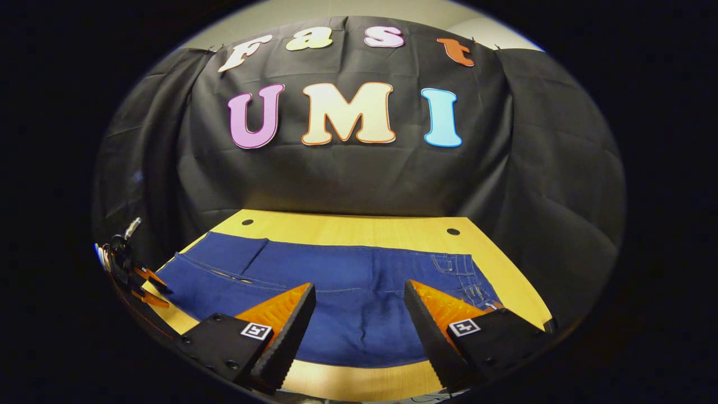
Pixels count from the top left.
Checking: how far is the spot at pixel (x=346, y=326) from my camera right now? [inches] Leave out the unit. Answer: 9.7
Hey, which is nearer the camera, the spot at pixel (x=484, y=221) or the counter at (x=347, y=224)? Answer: counter at (x=347, y=224)
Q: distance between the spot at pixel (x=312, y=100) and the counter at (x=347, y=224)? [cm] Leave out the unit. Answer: 52.7
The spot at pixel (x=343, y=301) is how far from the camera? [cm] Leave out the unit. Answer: 30.7
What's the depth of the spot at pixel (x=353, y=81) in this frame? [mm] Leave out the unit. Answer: 503
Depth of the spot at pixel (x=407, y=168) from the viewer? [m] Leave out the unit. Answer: 0.635
